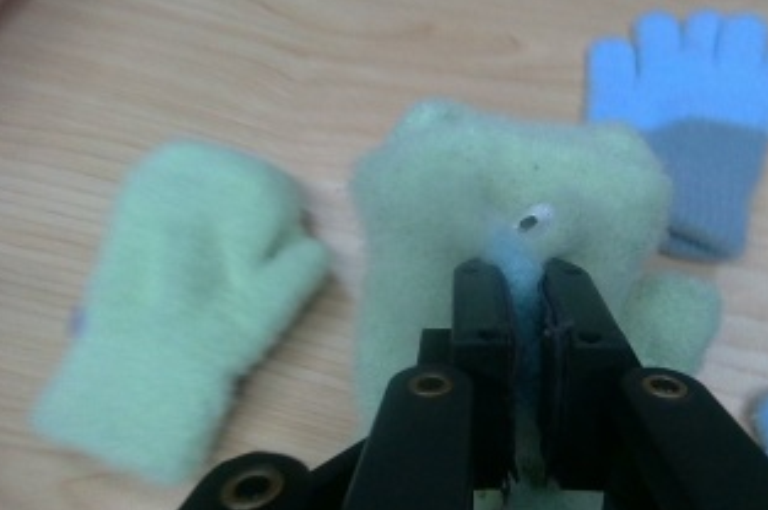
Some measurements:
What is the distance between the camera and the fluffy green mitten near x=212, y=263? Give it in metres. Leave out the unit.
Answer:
0.178
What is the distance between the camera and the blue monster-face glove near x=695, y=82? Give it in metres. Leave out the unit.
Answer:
0.218
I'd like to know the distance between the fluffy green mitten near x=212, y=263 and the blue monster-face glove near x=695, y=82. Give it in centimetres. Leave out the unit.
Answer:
19.9
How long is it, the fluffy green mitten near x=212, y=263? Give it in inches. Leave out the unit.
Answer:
4.2
